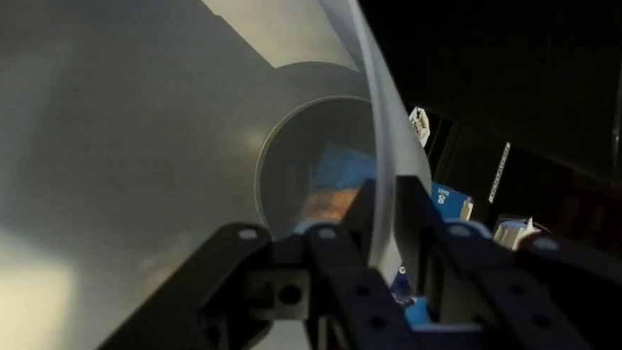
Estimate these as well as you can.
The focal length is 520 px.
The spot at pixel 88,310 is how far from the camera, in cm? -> approximately 24.7 centimetres
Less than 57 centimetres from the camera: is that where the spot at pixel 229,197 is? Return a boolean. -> true
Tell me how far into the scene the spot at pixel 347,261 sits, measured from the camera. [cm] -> approximately 11.3 centimetres
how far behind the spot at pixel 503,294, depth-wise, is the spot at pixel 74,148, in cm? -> approximately 15.3 centimetres
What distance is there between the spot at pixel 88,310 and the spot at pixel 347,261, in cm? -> approximately 18.1 centimetres
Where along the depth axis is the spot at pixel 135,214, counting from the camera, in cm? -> approximately 26.0 centimetres
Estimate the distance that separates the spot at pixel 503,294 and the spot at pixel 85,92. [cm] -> approximately 21.3 centimetres
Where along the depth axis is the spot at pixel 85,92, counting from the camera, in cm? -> approximately 24.4 centimetres
